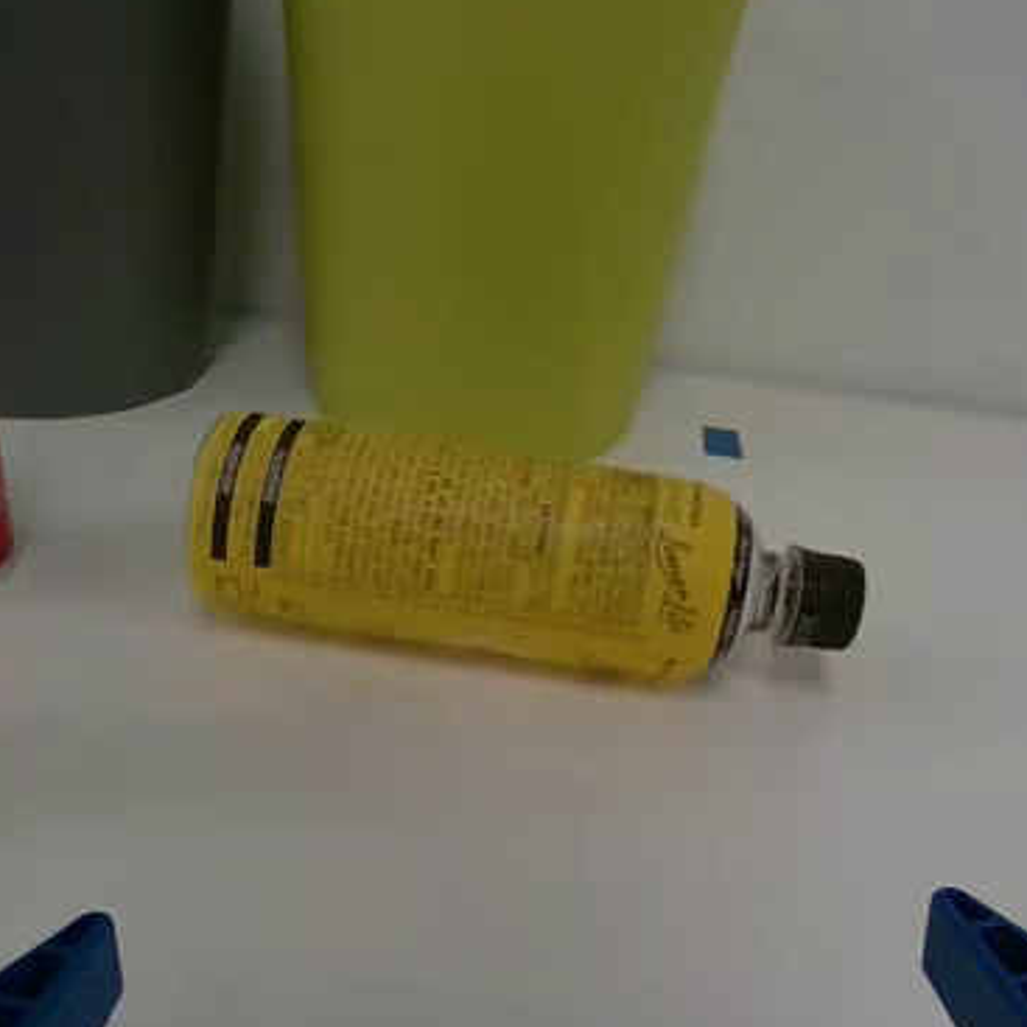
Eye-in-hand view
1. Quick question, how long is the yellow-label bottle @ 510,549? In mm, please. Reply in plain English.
Based on the photo, the length of the yellow-label bottle @ 510,549 is estimated at 205 mm.
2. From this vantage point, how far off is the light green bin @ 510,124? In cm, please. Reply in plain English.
The range from the camera to the light green bin @ 510,124 is 40.3 cm.
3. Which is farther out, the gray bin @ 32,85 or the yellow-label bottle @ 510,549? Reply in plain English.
Ranking the gray bin @ 32,85 and the yellow-label bottle @ 510,549 by depth, the farther comes out as the gray bin.
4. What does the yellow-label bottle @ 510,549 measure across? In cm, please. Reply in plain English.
The real-world width of the yellow-label bottle @ 510,549 is close to 6.3 cm.
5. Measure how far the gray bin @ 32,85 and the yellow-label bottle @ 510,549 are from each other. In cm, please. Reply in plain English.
The gray bin @ 32,85 and the yellow-label bottle @ 510,549 sit about 26.0 cm from each other.
